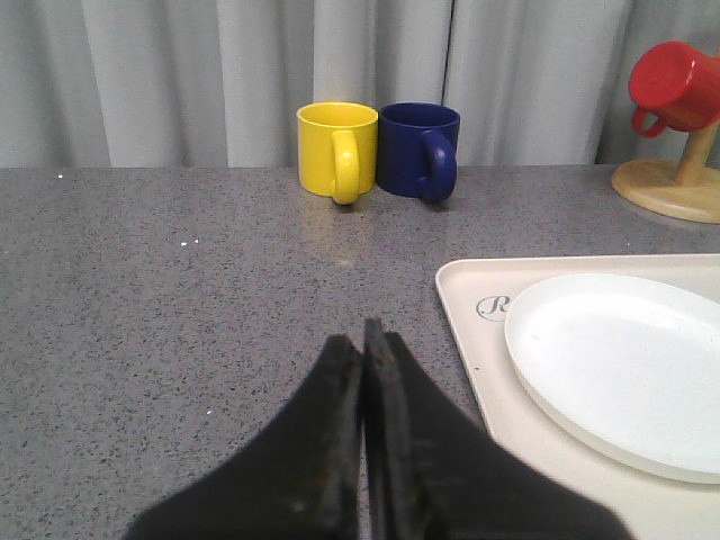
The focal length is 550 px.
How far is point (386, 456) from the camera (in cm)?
8.9
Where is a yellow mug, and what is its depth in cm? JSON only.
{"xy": [335, 129], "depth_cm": 55.8}
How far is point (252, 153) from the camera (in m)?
0.664
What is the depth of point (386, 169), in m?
0.606
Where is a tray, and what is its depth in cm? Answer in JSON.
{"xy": [658, 506], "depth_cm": 28.8}
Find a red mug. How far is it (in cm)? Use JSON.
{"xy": [673, 84], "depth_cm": 51.2}
